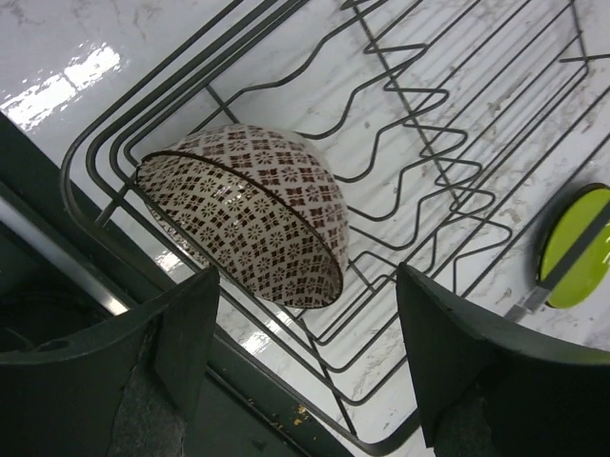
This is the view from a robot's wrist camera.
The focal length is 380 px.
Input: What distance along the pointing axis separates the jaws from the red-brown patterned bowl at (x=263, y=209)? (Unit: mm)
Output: 81 mm
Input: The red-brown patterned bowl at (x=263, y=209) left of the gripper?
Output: yes
